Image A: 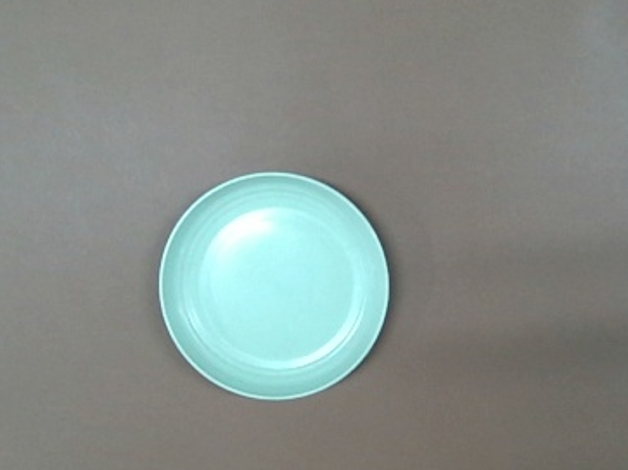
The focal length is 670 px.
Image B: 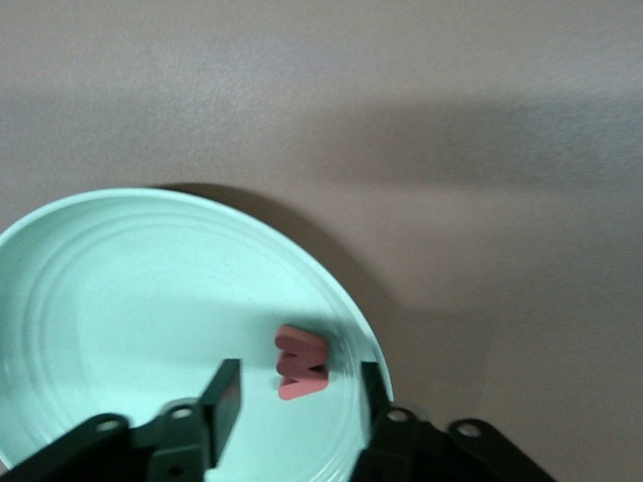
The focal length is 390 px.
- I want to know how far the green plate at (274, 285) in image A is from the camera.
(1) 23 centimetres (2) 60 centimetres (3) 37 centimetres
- 2
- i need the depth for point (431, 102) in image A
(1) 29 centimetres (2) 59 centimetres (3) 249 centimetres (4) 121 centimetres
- 2
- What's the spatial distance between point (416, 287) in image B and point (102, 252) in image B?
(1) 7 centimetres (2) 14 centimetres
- 2
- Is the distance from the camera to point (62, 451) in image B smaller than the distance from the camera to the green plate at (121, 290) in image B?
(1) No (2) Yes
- 2
